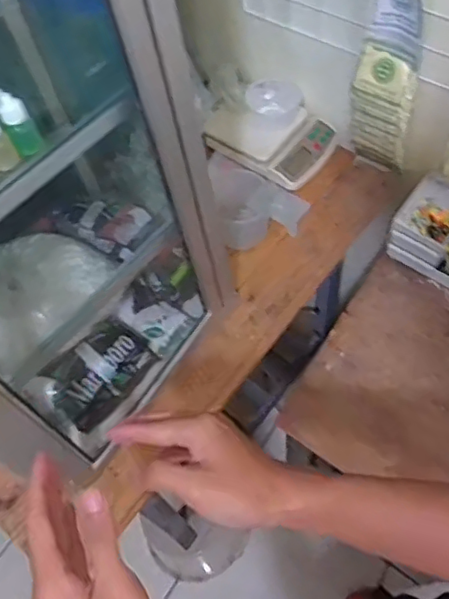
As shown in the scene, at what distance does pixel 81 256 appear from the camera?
790 millimetres

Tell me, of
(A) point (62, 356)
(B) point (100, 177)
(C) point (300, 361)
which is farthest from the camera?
(C) point (300, 361)

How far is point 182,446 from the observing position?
1.671 feet

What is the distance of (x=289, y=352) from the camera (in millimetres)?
1329

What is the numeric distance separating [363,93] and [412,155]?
184mm

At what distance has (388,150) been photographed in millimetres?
945

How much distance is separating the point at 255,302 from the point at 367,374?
0.209 meters

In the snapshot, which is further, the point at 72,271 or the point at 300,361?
the point at 300,361

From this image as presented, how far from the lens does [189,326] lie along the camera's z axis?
0.849 metres

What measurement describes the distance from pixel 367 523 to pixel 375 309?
1.743 ft

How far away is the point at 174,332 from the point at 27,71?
1.297 feet

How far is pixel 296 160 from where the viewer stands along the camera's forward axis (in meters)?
0.984

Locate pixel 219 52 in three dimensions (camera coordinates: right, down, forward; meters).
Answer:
(-0.010, -0.469, 1.036)

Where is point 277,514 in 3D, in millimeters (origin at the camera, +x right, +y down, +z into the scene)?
(41, 158, 478)

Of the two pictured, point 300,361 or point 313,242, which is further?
point 300,361

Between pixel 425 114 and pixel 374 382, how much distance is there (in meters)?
0.428

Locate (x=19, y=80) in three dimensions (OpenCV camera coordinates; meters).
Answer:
(-0.261, -0.280, 0.711)

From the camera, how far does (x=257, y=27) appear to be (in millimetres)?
949

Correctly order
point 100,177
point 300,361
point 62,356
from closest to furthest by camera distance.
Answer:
1. point 62,356
2. point 100,177
3. point 300,361

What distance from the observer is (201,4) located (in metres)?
0.951

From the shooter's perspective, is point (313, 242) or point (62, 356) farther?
point (313, 242)

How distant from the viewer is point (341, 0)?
0.807m

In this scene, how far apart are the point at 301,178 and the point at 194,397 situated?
403mm
